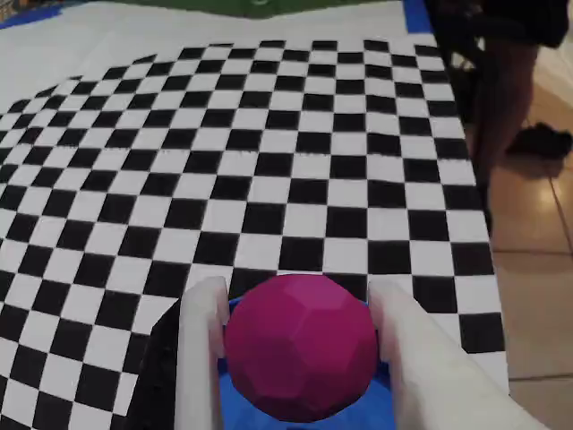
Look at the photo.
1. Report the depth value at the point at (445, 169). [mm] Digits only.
267
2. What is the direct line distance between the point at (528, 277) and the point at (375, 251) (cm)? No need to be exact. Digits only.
89
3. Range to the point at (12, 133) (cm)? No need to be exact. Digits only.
29
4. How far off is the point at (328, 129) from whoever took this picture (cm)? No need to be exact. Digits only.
29
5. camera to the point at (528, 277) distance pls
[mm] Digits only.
994
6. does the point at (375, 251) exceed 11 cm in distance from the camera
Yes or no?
Yes
